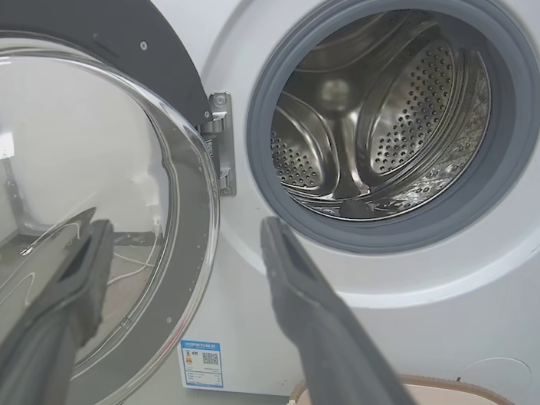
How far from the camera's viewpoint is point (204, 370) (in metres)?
0.65

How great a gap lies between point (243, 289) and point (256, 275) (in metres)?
0.03

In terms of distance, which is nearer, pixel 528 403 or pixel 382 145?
pixel 528 403

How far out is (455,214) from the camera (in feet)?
1.80

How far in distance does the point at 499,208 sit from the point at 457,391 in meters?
0.26

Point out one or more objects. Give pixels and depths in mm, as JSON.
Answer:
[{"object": "drum", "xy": [374, 118], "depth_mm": 876}]

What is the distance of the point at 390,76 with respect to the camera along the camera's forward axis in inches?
33.09

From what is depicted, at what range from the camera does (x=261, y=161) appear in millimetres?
517

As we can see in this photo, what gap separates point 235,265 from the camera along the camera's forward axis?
56.1cm

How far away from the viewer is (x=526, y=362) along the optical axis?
0.63m

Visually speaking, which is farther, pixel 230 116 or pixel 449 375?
pixel 449 375

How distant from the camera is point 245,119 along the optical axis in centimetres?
49.6

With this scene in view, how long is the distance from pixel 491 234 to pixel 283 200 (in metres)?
0.28

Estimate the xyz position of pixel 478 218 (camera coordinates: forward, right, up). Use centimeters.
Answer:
(55.4, 27.1, -2.2)

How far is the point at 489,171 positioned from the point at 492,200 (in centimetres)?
3.8

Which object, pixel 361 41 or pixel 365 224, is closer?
pixel 365 224

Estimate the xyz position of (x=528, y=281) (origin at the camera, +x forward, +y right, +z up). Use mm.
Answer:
(565, 342, -106)

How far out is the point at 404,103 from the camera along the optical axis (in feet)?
2.79
